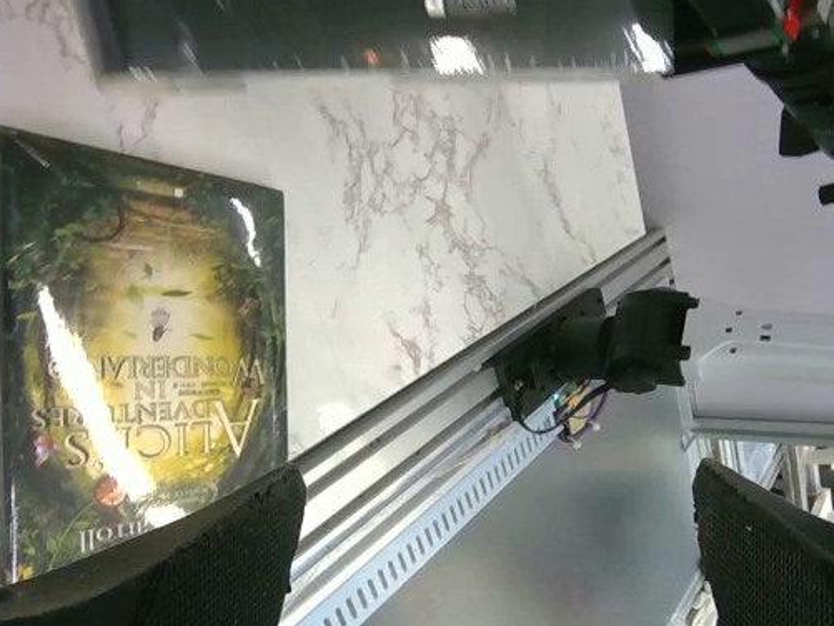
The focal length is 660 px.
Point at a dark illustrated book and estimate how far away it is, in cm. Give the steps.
Position in the image: (142, 267)
Edge pixels: (0, 355), (283, 346)
Apparent span = √((283 - 0)² + (355 - 346)²) = 283 px
Actual span ≈ 14.5 cm
Distance from the camera = focal length × actual span / apparent span = 660 × 14.5 / 283 = 33.8 cm
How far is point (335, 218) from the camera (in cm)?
45.8
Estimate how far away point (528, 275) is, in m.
0.640
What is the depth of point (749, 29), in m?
0.192
